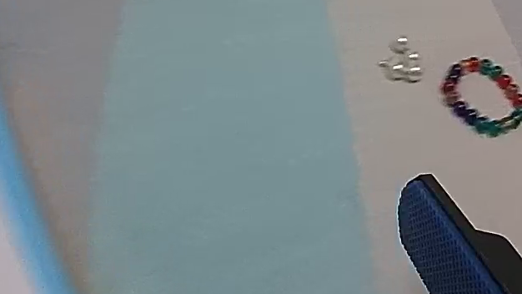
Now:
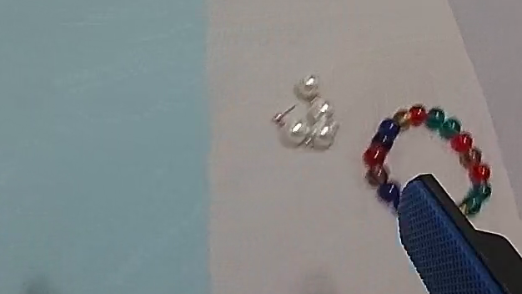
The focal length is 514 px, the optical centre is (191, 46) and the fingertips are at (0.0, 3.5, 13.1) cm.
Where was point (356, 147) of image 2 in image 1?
[437, 81]
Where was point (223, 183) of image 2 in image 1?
[354, 102]
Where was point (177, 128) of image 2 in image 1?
[318, 69]
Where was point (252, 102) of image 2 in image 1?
[365, 53]
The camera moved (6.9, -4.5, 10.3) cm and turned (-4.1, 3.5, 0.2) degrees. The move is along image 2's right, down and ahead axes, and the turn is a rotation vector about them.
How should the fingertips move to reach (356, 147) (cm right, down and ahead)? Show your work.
Match in image 1: (437, 81)
Lens distortion: significant, but it mostly cancels in the depth
With the camera's turn undone = (437, 81) rotated by (4.1, -3.5, -0.2) degrees = (399, 43)
Disparity in y = 43 - 147 = -104 px
Pixels from centre = 43 - 46 = -3 px
Depth = (focal length * move down - pixels from centre * move ahead) / disparity = (514 * (-4.5) - (-3) * 10.3) / (-104) = (-2313 - (-30.9)) / (-104) = -2282.1 / (-104) = 21.9 cm
Right of the camera ≈ 7.4 cm
Down from the camera ≈ 4.5 cm
Offset = (right, down, depth) - fingertips = (7.4, 4.5, 21.9) - (0.0, 3.5, 13.1) = (7.4, 1.0, 8.8) cm
Between the fingers? no
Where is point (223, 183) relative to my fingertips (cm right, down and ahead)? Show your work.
Match in image 1: (354, 102)
Lens distortion: small
With the camera's turn undone = (354, 102) rotated by (4.1, -3.5, -0.2) degrees = (319, 64)
Disparity in y = 64 - 183 = -119 px
Pixels from centre = 64 - 46 = 18 px
Depth = (focal length * move down - pixels from centre * move ahead) / disparity = (514 * (-4.5) - 18 * 10.3) / (-119) = (-2313 - 185.4) / (-119) = -2498.4 / (-119) = 21.0 cm
Right of the camera = (x - centre x) * depth / focal length = (223 - 191) * 21.0 / 514 = 1.3 cm
Down from the camera = (y - centre y) * depth / focal length = (183 - 46) * 21.0 / 514 = 5.6 cm
Offset = (right, down, depth) - fingertips = (1.3, 5.6, 21.0) - (0.0, 3.5, 13.1) = (1.3, 2.1, 7.9) cm
Between the fingers? no
